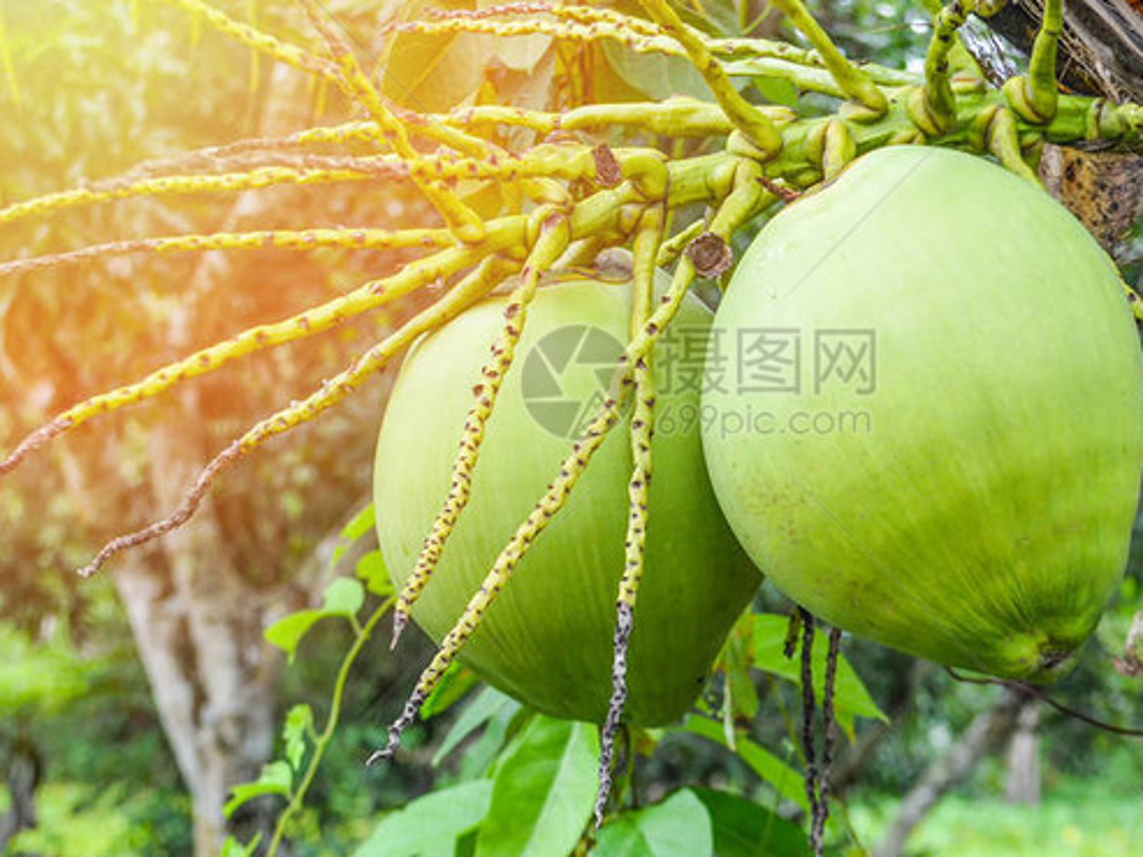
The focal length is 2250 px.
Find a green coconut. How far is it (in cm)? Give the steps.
Pixel: (933, 411)
Edge pixels: (868, 156), (1002, 675)
Size in the image = sqrt((1002 - 868)^2 + (675 - 156)^2) = 536 px
True size ≈ 20.0 cm
Distance = focal length * true size / size in the image = 2250 * 20.0 / 536 = 84.0 cm
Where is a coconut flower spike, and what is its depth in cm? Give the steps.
Pixel: (636, 492)
Edge pixels: (599, 825), (654, 209)
Size in the image = sqrt((654 - 599)^2 + (825 - 209)^2) = 618 px
True size ≈ 23.9 cm
Distance = focal length * true size / size in the image = 2250 * 23.9 / 618 = 87.0 cm
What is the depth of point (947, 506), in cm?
82.2
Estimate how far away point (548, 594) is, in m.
0.91
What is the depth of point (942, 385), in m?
0.81
